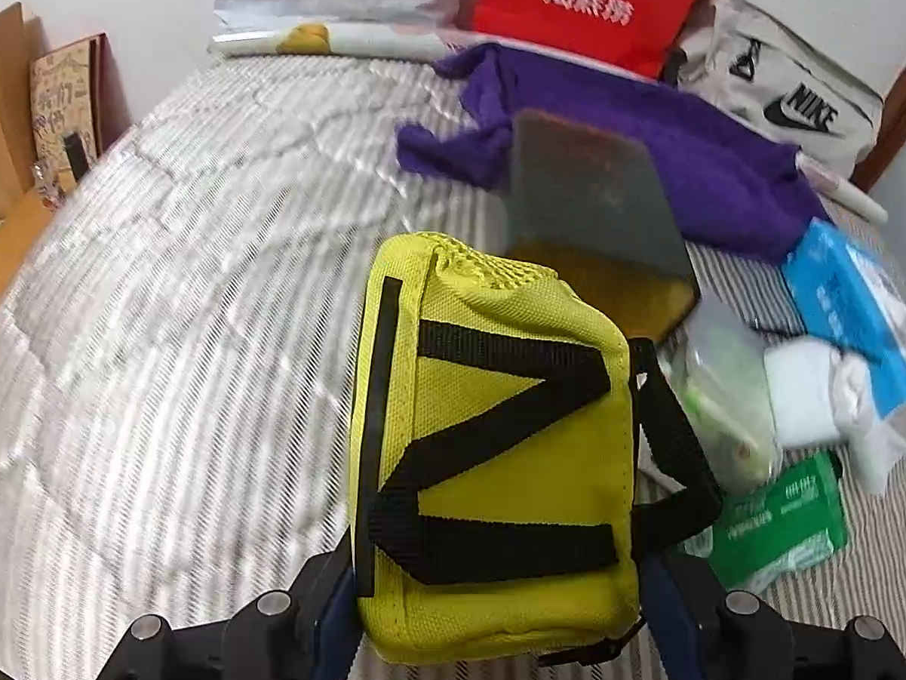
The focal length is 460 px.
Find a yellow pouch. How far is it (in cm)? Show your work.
Location: (496, 466)
Edge pixels: (350, 453), (689, 428)
Size in the image = sqrt((689 - 350)^2 + (453 - 428)^2) = 340 px
Physical size ≈ 7.4 cm
Depth = focal length * physical size / size in the image = 460 * 7.4 / 340 = 10.0 cm
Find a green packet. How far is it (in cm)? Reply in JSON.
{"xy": [779, 527], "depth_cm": 18.2}
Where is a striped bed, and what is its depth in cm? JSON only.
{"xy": [138, 323], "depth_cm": 16.1}
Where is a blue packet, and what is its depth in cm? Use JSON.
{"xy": [855, 315], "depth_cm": 23.1}
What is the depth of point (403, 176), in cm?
25.3
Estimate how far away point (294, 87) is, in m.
0.293
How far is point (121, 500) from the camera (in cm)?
12.5
